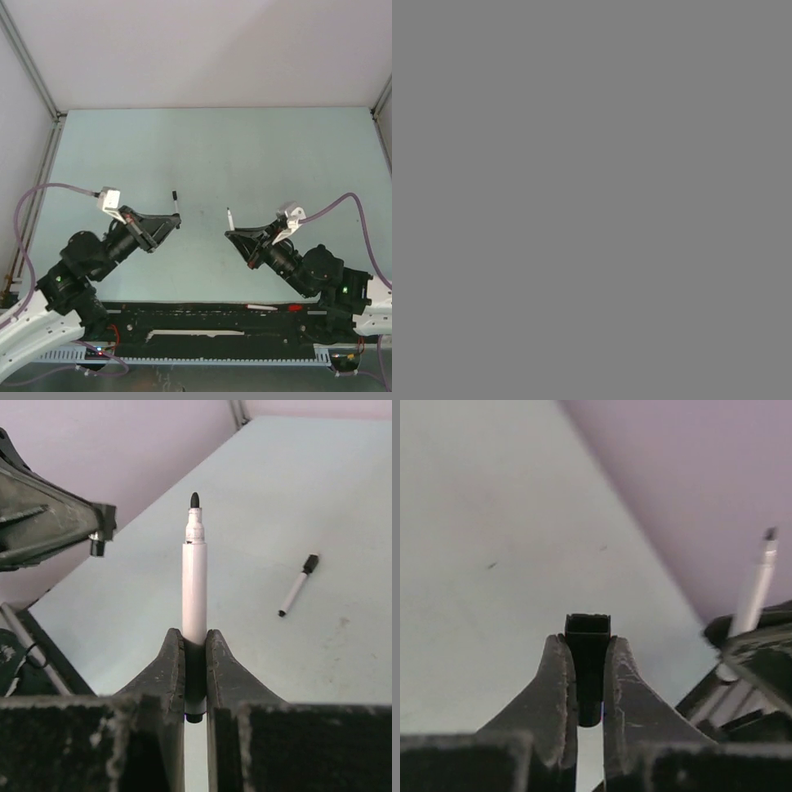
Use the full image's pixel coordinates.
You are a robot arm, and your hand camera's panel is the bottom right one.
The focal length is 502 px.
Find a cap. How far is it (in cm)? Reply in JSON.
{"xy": [588, 631], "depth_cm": 14.1}
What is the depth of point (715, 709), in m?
0.72
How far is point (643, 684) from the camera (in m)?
0.10
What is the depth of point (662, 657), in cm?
68.9
